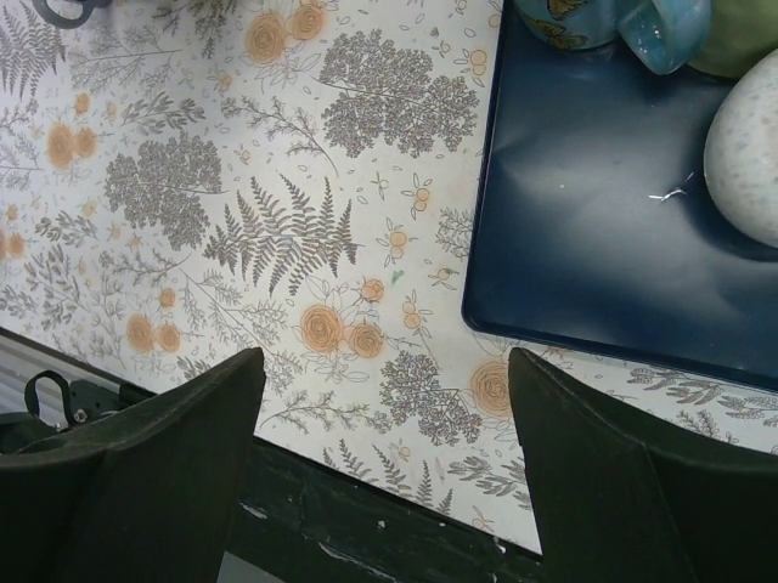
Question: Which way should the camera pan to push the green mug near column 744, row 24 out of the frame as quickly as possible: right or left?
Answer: left

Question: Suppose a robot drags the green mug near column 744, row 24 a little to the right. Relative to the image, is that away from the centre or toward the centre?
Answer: away from the centre

